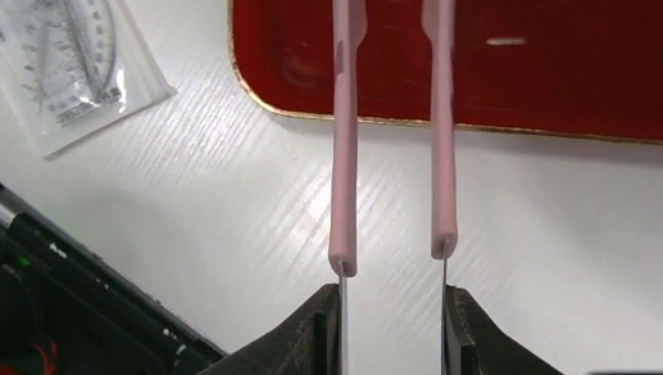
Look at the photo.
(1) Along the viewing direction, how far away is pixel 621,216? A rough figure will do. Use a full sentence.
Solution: In camera coordinates, pixel 621,216 has a depth of 10 inches.
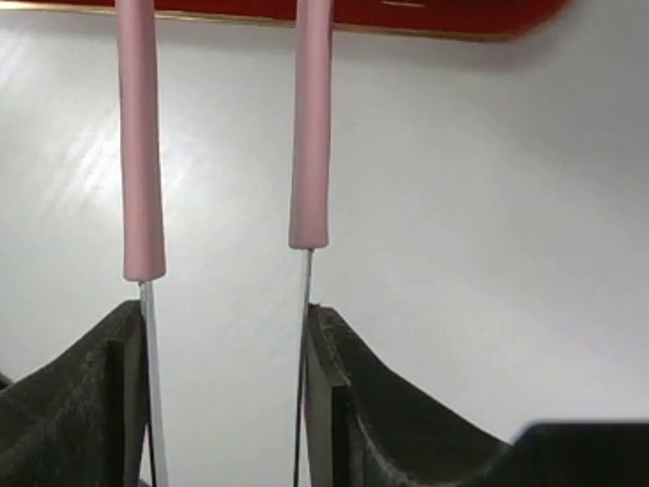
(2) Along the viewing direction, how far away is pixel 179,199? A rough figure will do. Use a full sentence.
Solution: In camera coordinates, pixel 179,199 has a depth of 12 inches.
